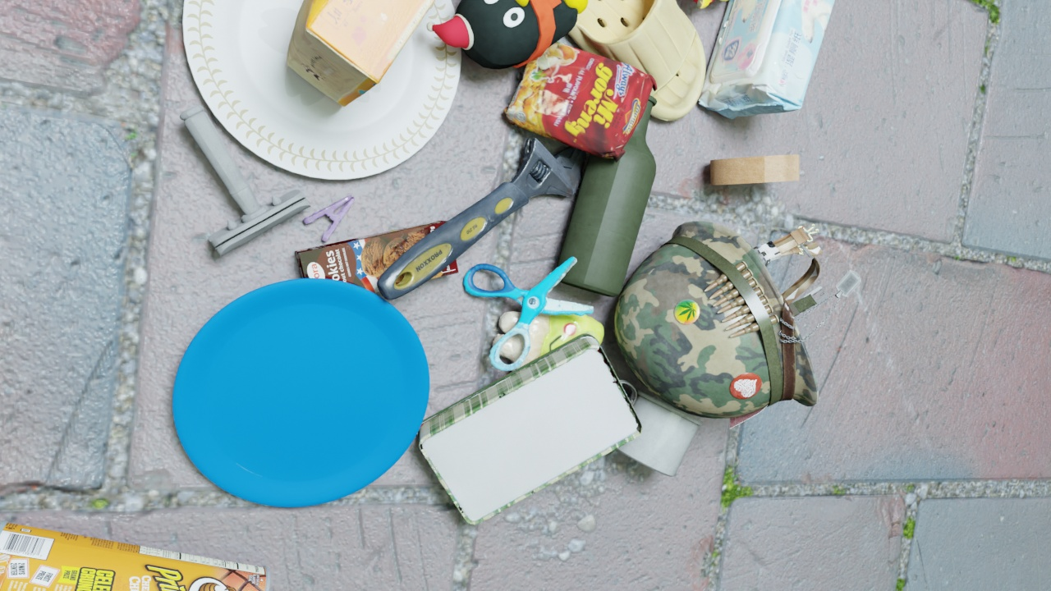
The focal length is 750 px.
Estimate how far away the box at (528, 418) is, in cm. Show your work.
Edge pixels: (437, 480), (619, 381)
True span ≈ 20.7 cm
Apparent span = √((619 - 437)² + (480 - 381)²) = 207 px
Distance from the camera = focal length × true span / apparent span = 750 × 20.7 / 207 = 75.0 cm
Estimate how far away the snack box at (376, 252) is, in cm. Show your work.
Edge pixels: (295, 255), (443, 224)
True span ≈ 14.2 cm
Apparent span = √((443 - 295)² + (255 - 224)²) = 151 px
Distance from the camera = focal length × true span / apparent span = 750 × 14.2 / 151 = 70.5 cm
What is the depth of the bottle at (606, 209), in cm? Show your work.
Edge pixels: (651, 99), (596, 292)
True span ≈ 20.6 cm
Apparent span = √((651 - 596)² + (292 - 99)²) = 201 px
Distance from the camera = focal length × true span / apparent span = 750 × 20.6 / 201 = 76.9 cm
